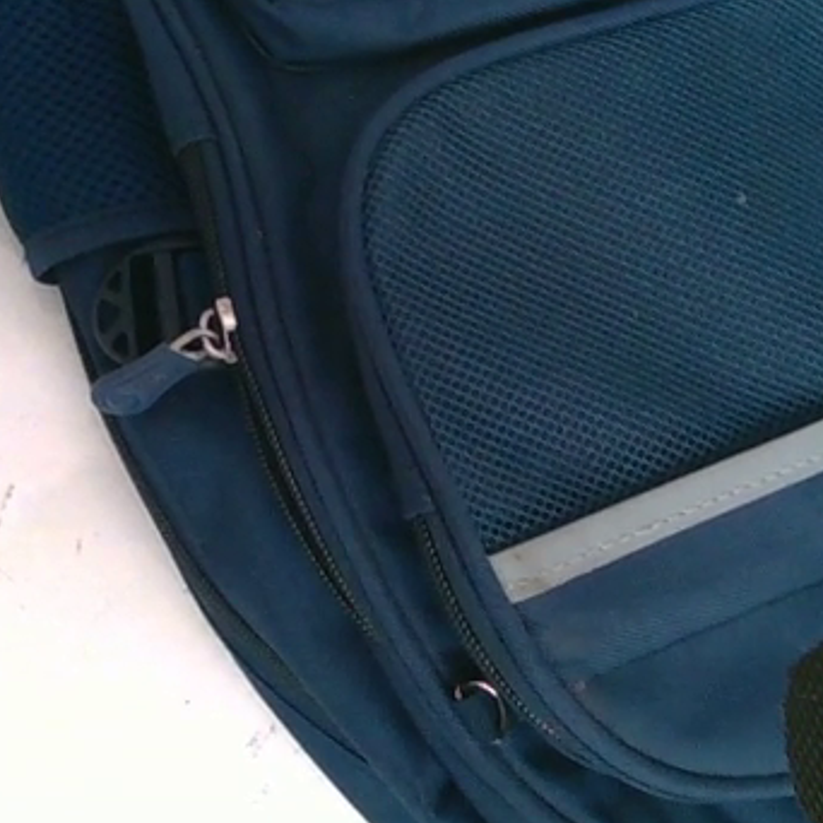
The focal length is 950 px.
To move the backpack near (547,198) farther from the frame's centre, would a left or right pan of the camera help? -> left
If the zipper slider near (126,391) were slid straight up to the top edge of the photo, would it still be in the left half? -> yes
